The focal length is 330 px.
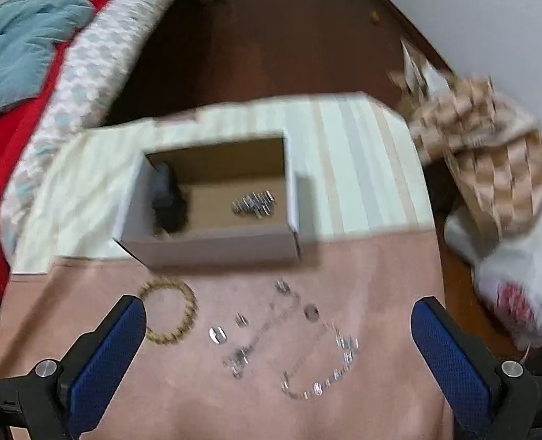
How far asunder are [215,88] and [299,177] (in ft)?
3.33

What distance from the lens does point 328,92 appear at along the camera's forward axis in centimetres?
113.7

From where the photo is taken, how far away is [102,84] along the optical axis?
0.62 meters

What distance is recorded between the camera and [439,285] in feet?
0.98

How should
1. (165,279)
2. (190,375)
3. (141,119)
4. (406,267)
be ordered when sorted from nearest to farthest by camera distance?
(190,375), (406,267), (165,279), (141,119)

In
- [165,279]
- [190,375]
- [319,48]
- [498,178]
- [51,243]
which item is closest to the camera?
[190,375]

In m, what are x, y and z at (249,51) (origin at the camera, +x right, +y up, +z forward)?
(-0.104, 0.783, 1.368)

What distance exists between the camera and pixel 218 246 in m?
0.31

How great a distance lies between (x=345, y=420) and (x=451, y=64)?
126.0cm

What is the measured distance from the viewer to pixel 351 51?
126.5 cm

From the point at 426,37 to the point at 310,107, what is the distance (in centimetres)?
112.7

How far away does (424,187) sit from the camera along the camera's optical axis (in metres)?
0.36

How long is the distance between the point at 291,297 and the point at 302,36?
1.44m

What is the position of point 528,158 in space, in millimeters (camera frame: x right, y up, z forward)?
(572, 130, 548)

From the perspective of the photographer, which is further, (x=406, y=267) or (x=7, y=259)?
(x=7, y=259)

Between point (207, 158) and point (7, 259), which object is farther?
point (7, 259)

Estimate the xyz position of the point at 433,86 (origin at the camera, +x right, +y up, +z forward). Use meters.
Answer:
(0.455, 0.373, 0.775)

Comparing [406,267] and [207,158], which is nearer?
[406,267]

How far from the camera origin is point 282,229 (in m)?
0.28

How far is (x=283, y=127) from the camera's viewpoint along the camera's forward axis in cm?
43.7

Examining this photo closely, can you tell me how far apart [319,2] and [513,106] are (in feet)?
4.68

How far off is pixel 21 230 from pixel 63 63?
1.564 feet

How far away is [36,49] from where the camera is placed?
576 millimetres
